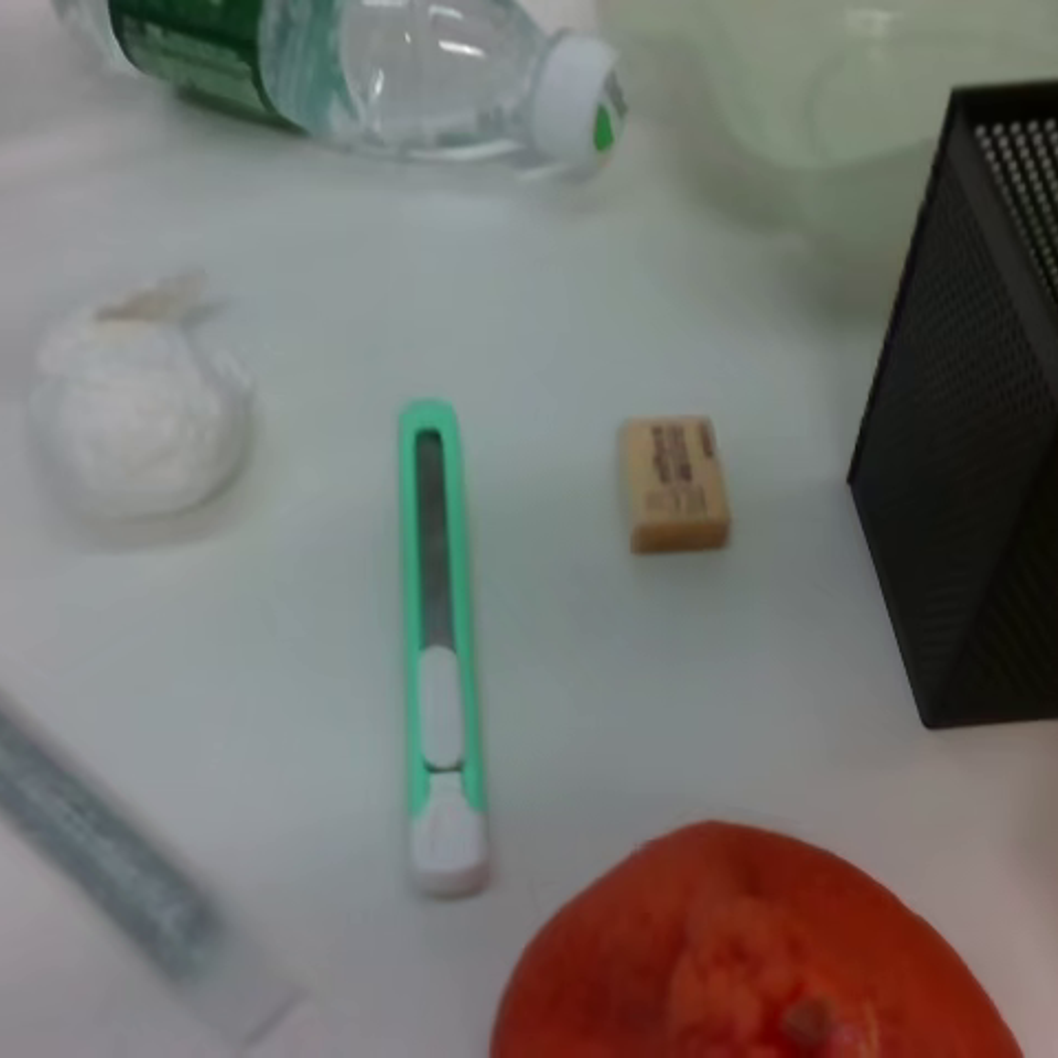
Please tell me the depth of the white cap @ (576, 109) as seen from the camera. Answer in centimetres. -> 35.8
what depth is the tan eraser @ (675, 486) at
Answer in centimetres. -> 30.8
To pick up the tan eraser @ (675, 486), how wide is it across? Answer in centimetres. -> 2.3
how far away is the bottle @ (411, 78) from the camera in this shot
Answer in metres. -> 0.368
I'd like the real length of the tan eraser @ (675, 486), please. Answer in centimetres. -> 3.2
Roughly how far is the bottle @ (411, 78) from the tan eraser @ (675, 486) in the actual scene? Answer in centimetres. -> 14.4
